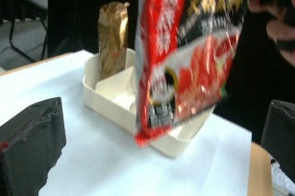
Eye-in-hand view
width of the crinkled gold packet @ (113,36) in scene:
0.054 metres
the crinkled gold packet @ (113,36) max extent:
0.133 metres
